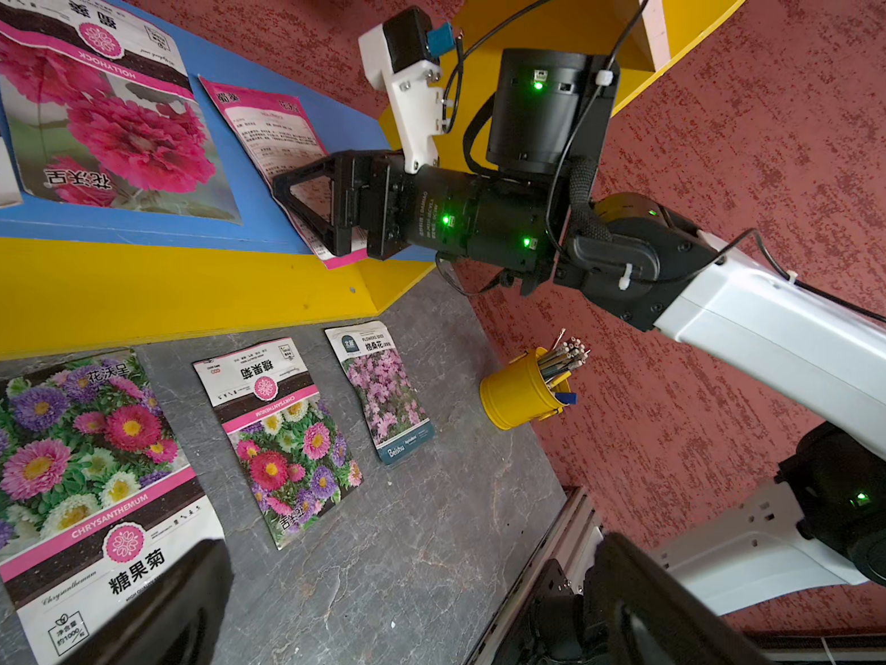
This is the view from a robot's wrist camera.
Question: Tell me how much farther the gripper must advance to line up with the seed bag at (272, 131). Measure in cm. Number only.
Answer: 31.0

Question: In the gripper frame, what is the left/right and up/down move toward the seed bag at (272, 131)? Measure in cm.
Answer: 12.0 left / 8.8 up

